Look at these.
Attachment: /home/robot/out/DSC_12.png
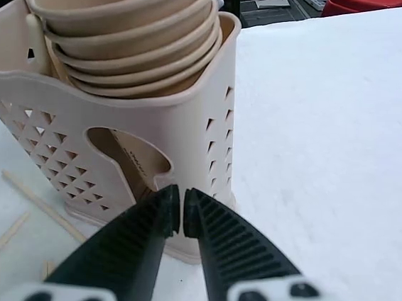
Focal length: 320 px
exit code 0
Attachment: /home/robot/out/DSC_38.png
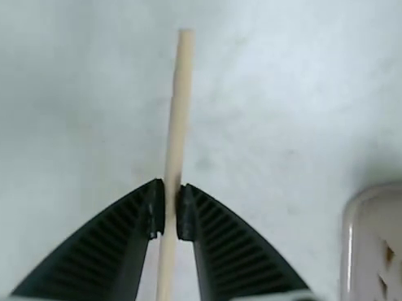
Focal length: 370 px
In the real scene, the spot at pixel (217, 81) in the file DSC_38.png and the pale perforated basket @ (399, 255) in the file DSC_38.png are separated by 0.102 m, point to point.
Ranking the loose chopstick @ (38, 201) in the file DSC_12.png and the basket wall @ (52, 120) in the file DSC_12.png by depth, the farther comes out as the loose chopstick.
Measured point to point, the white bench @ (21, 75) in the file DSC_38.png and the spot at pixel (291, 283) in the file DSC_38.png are 0.130 m apart.
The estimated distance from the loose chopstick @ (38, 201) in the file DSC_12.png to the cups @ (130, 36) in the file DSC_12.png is 0.246 m.
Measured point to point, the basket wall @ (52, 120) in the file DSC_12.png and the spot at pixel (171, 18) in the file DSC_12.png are 0.097 m apart.
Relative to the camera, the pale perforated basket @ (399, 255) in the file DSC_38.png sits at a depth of 0.150 m.
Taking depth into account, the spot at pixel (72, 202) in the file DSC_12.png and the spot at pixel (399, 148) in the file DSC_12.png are 0.289 m apart.
